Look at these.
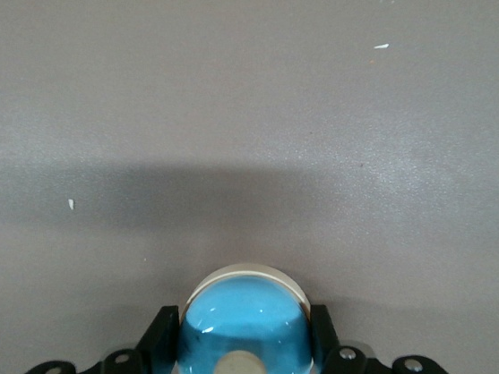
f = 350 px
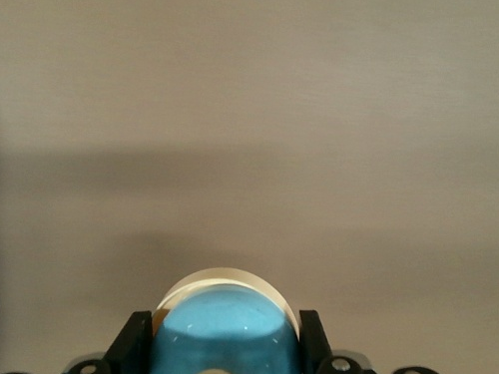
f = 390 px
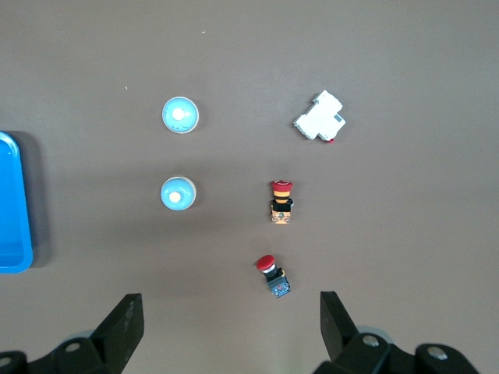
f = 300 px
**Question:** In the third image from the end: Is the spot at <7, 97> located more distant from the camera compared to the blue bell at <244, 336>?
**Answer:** yes

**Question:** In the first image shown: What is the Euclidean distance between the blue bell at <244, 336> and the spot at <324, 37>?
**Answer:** 5.2 in

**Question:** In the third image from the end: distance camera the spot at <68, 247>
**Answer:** 6.7 in

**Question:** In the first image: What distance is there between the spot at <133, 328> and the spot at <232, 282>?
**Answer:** 2.5 in

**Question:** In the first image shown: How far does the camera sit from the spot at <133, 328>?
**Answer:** 6.6 in

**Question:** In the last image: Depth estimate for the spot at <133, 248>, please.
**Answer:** 23.2 in

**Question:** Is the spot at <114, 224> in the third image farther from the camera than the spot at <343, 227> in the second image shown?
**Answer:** yes

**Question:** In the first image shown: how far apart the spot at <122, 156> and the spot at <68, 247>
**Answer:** 2.1 in

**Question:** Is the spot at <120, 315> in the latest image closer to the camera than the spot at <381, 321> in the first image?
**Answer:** yes

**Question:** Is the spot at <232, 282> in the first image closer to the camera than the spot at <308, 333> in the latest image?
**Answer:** yes

